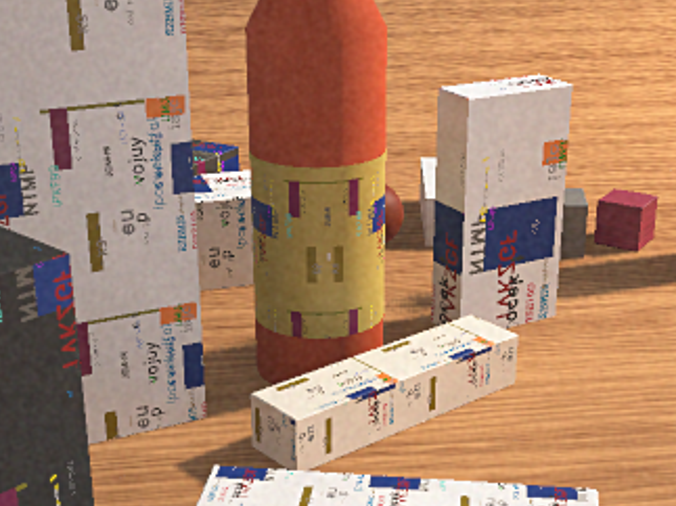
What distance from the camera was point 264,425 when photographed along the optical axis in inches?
28.45

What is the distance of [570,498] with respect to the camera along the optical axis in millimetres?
581

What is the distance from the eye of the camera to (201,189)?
0.98m

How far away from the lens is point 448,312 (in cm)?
89.2

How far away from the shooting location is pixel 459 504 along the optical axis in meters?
0.58

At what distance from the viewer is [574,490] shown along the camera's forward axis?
58.8 cm

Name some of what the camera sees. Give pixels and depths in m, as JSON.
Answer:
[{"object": "box", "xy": [499, 199], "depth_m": 0.863}]

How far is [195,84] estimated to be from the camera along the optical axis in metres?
1.67

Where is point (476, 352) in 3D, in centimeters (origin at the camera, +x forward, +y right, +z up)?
(78.3, 8.9, -6.4)

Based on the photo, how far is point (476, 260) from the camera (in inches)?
34.25
